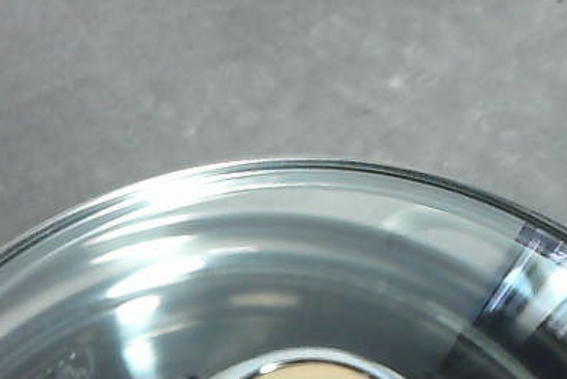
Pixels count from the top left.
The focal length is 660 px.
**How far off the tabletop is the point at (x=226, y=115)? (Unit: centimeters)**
0.0 cm

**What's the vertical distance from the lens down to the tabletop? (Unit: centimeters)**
31.4 cm

